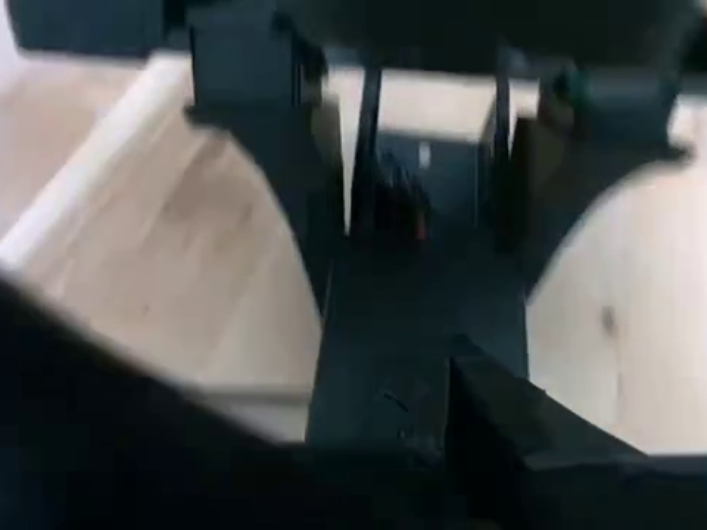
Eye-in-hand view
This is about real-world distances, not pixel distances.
distance from point (569, 96) to point (143, 94):
16.1 centimetres
point (695, 223) to point (573, 301) dist:
6.3 centimetres
point (569, 96) camera range:
11.4 centimetres
